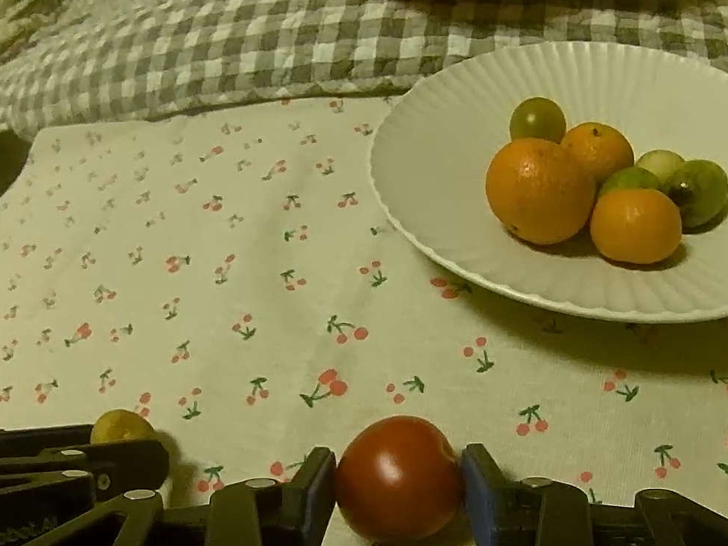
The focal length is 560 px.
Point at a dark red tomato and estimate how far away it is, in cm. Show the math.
Location: (398, 478)
Endpoints: (379, 421), (414, 539)
Apparent size = sqrt((414 - 379)**2 + (539 - 421)**2) = 123 px
True size ~ 3.1 cm
Depth = focal length * true size / apparent size = 560 * 3.1 / 123 = 14.1 cm
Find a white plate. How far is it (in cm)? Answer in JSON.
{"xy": [443, 133], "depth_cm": 26.3}
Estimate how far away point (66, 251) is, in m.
0.31
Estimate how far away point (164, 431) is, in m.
0.21
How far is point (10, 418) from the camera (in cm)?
23.1
